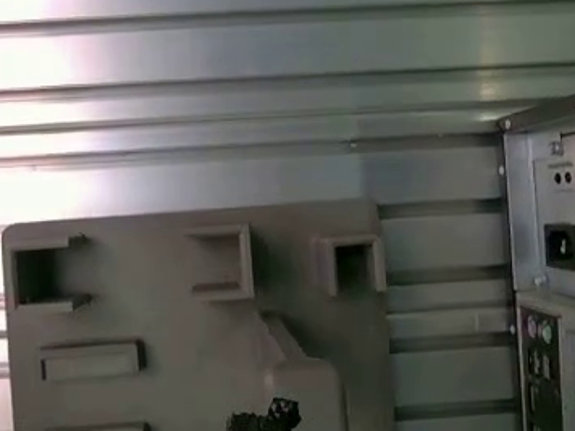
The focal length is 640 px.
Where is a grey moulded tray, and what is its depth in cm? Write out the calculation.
Position in the image: (175, 346)
Opposite edges: (10, 374), (387, 349)
Size in the image = √((387 − 10)² + (374 − 349)²) = 378 px
Actual size ≈ 21.7 cm
Depth = focal length × actual size / size in the image = 640 × 21.7 / 378 = 36.7 cm
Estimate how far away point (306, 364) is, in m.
0.236
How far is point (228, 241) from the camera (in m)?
0.366
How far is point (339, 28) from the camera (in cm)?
38.0
